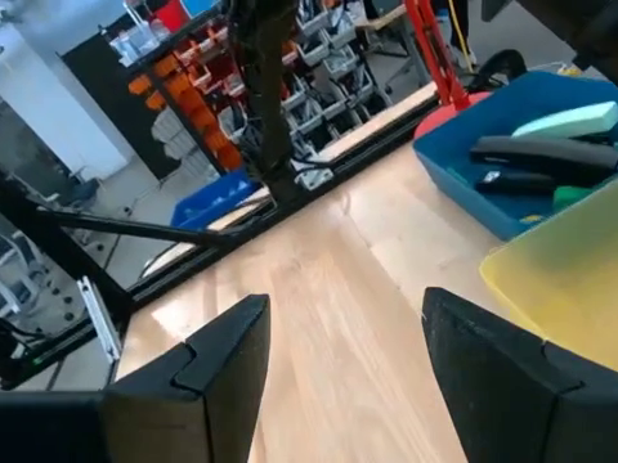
For the spot at <304, 95> and the spot at <44, 315>, which is farther from the camera?

The spot at <44, 315>.

I'm checking: the spot at <361, 236> further than 32 cm from the camera? True or false?

True.

Is the spot at <75, 263> at less than 30 cm from the camera? True or false?

False.

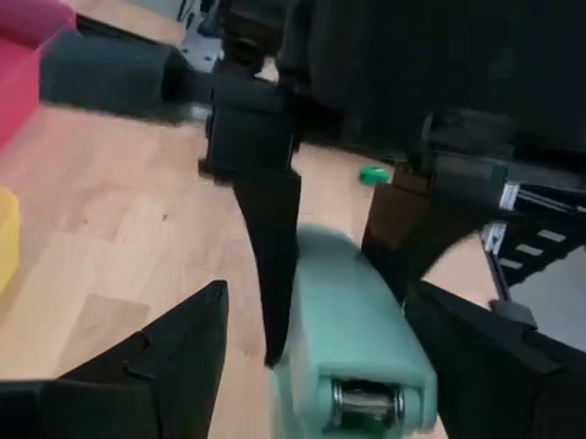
For the spot at <247, 248> and the spot at <387, 201>, which is farther from the camera?

The spot at <247, 248>.

I'm checking: the spot at <319, 250> further than 18 cm from the camera? True or false?

False.

Is the spot at <455, 242> at less than 7 cm from the camera? True or false?

False.

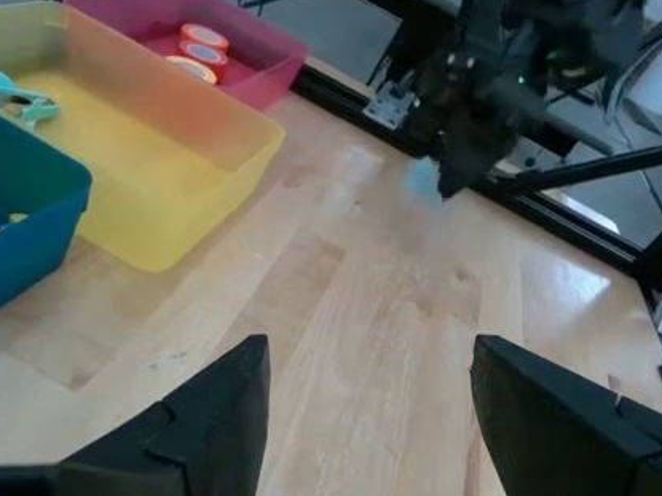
For the spot at <428, 165> and the spot at <185, 345>, which is farther from the camera?

The spot at <428, 165>.

I'm checking: the spot at <125, 249> further than 20 cm from the camera? True or false?

True.

Is the spot at <173, 31> at less than 100 cm from the camera? True or false?

True.

